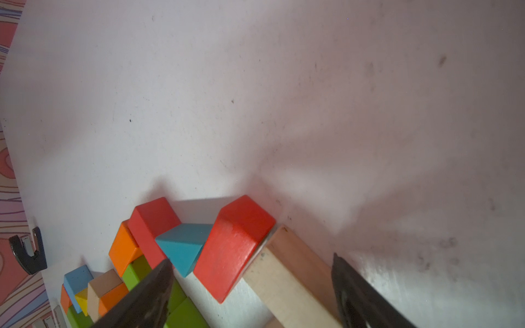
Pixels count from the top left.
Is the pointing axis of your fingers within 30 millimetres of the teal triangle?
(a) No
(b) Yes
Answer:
(a)
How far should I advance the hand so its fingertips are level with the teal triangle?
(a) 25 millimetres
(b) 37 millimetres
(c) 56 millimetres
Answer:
(b)
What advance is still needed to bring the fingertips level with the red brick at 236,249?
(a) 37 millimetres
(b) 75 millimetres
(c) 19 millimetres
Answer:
(c)
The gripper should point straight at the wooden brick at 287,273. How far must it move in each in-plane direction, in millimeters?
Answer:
right: 18 millimetres, down: 7 millimetres
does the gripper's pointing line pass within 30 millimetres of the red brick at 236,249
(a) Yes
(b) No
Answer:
(a)
